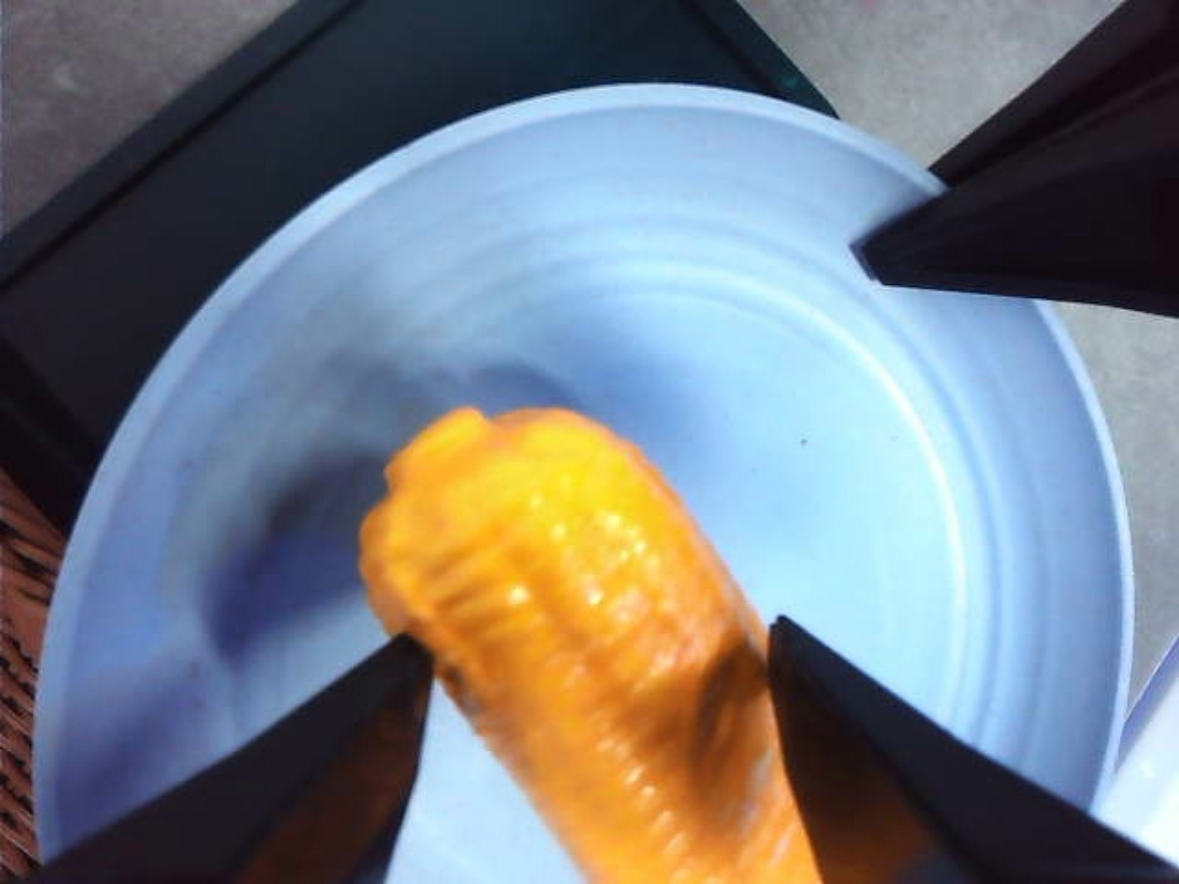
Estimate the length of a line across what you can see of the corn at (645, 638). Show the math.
Real span ≈ 4.3 cm
Edges: (498, 756), (728, 572)
Span in pixels = √((728 - 498)² + (756 - 572)²) = 295 px
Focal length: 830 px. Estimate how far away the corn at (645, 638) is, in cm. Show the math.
Depth = focal length × real span / span in pixels = 830 × 4.3 / 295 = 12.1 cm
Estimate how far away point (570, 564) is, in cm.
11.2
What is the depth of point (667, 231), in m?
0.172
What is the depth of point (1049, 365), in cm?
17.5
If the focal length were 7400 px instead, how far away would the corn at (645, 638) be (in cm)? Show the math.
Depth = focal length × real span / span in pixels = 7400 × 4.3 / 295 = 107.9 cm
